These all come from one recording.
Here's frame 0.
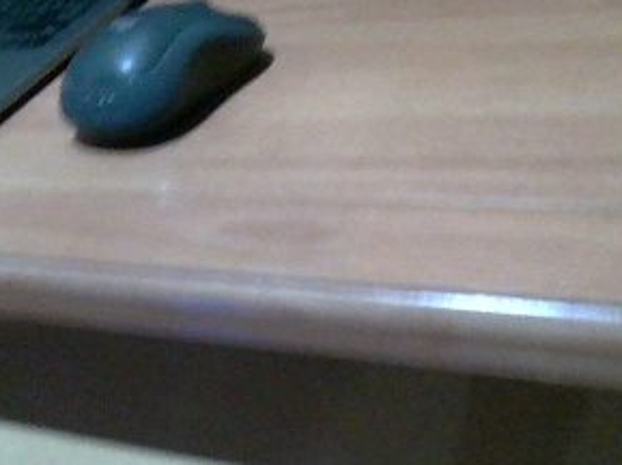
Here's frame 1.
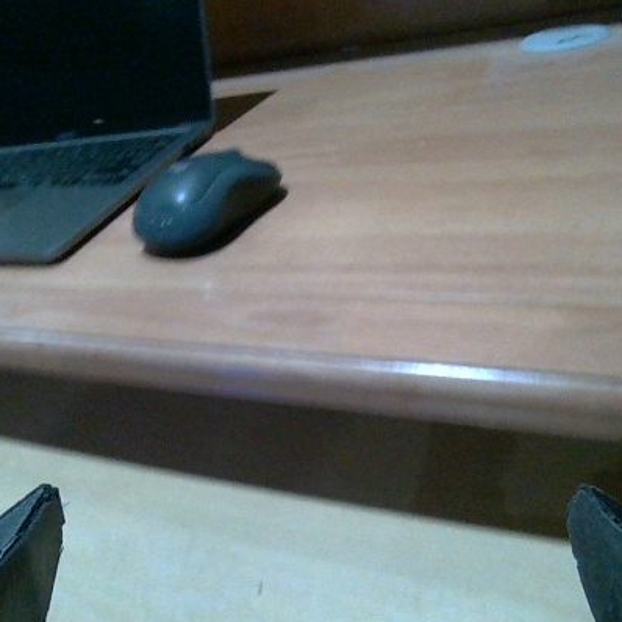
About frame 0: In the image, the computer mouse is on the left.
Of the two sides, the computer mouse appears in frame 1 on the left.
